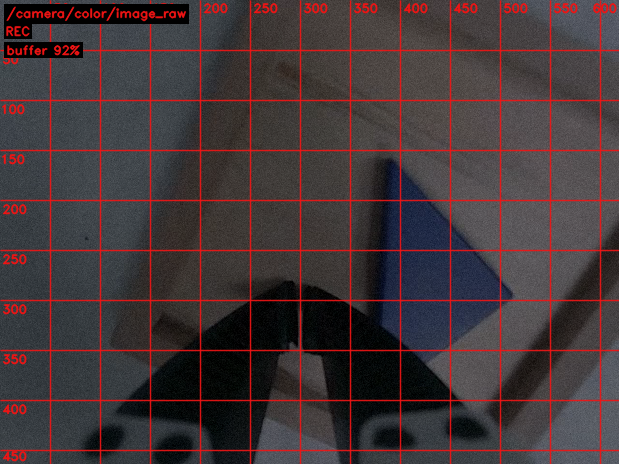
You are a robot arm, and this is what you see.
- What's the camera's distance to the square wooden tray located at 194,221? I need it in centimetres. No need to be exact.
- Approximately 12 cm.
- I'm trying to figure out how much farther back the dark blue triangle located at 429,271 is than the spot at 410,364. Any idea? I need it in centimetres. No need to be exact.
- Approximately 3 cm.
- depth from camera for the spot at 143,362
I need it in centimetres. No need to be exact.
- Approximately 13 cm.
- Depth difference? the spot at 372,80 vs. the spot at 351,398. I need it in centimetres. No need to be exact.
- Approximately 3 cm.
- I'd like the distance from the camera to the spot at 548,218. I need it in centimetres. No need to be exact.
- Approximately 12 cm.
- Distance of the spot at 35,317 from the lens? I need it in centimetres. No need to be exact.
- Approximately 13 cm.
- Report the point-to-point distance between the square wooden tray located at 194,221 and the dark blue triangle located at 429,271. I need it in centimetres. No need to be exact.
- Approximately 7 cm.
